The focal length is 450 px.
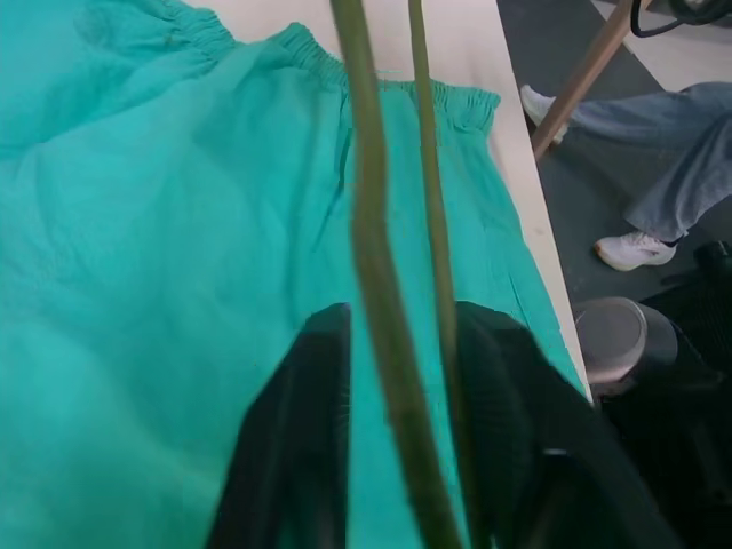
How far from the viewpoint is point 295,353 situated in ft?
0.249

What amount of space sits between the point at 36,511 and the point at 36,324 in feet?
0.204

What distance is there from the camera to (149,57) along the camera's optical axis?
0.259 m

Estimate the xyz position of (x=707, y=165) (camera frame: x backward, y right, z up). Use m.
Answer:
(-1.120, 0.856, 0.280)

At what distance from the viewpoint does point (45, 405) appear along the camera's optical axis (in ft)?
0.486

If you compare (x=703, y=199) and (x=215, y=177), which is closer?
(x=215, y=177)

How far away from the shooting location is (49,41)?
0.240 meters

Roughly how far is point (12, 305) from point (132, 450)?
0.070m

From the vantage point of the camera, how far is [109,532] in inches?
5.38

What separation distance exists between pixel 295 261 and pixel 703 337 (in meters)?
0.384

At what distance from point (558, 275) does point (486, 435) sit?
20.8 cm

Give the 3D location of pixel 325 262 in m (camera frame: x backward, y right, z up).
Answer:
(-0.204, -0.018, 0.006)

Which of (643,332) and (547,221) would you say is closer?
(547,221)

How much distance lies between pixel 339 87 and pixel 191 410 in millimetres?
184

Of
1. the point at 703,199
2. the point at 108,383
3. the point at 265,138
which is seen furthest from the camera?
the point at 703,199

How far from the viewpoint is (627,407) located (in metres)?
0.404

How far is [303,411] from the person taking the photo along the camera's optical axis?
66 mm

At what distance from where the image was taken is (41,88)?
0.223 m

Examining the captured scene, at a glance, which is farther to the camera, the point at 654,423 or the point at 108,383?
the point at 654,423

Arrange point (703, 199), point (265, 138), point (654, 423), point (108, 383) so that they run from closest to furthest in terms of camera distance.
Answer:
point (108, 383)
point (265, 138)
point (654, 423)
point (703, 199)

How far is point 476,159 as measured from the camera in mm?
243

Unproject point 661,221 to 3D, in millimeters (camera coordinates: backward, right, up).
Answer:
(-1269, 838, 157)

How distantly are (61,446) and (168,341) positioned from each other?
0.152 feet
